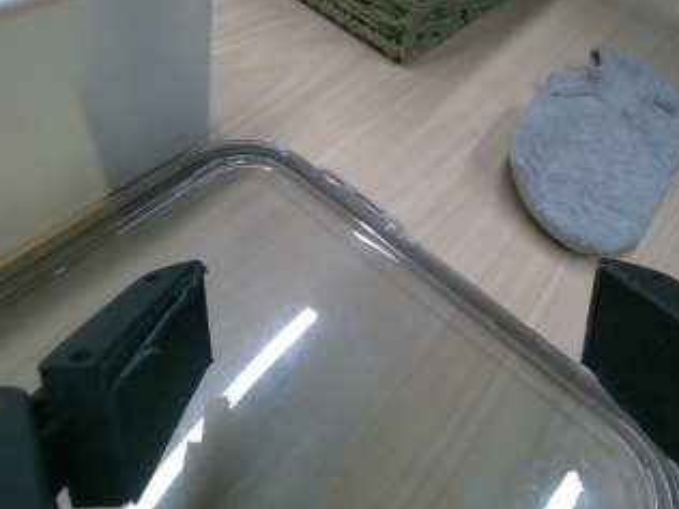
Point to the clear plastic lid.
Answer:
[413, 351]

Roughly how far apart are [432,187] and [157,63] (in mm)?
112

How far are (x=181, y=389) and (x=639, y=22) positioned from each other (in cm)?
37.7

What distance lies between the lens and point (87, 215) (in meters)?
0.155

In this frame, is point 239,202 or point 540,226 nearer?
point 239,202

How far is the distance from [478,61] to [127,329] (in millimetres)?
241

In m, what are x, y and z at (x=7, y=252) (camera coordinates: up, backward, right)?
(0.001, -0.141, -0.099)

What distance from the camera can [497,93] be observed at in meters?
0.238

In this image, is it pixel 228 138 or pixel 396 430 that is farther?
pixel 228 138

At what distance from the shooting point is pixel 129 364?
0.220 ft

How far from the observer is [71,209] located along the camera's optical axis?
0.150m

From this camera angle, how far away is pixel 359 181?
0.189 meters

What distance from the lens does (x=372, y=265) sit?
16.7 centimetres

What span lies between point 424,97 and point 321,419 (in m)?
0.161

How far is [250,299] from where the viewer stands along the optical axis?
151 millimetres

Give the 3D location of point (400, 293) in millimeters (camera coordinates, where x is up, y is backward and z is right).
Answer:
(-14, -163, 22)

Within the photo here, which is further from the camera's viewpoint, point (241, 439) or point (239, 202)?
point (239, 202)

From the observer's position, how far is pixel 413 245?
174 millimetres
